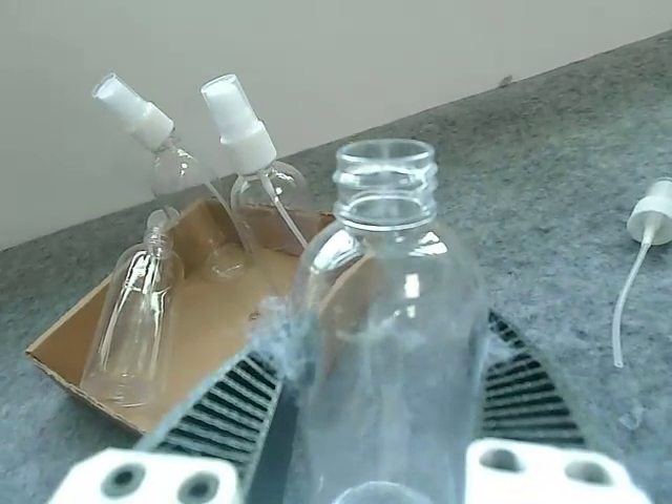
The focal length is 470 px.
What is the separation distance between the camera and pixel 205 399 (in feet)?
0.318

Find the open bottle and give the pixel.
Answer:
(387, 284)

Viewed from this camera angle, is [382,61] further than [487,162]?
Yes

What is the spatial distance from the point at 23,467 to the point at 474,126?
1.297 ft

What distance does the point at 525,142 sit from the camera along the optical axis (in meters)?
0.370

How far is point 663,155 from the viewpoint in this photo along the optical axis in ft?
1.036

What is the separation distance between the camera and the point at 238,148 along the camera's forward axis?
21.6 cm

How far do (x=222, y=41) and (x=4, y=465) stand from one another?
0.332 m

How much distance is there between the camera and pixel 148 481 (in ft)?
0.242

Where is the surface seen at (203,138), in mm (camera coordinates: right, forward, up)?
(-122, 437, 105)

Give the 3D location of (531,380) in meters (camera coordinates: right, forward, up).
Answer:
(0.040, 0.096, -0.026)

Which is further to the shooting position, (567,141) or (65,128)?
(65,128)

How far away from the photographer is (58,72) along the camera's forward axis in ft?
1.262

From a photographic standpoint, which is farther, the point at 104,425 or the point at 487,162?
the point at 487,162

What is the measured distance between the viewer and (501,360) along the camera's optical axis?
0.341 feet

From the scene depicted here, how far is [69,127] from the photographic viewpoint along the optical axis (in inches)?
16.21

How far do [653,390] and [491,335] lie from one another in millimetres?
141

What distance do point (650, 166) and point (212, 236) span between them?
0.985 ft
